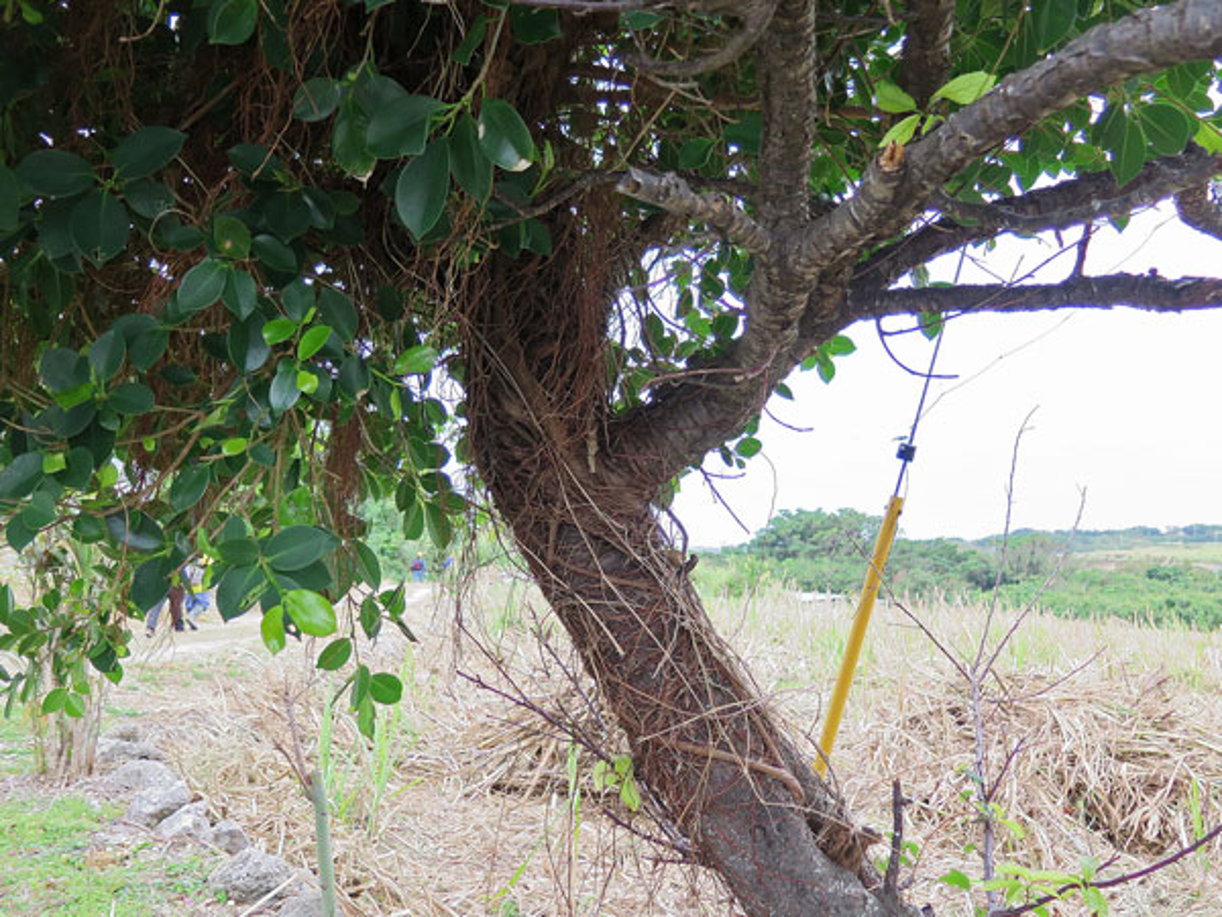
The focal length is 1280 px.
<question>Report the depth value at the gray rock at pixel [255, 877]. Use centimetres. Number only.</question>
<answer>336</answer>
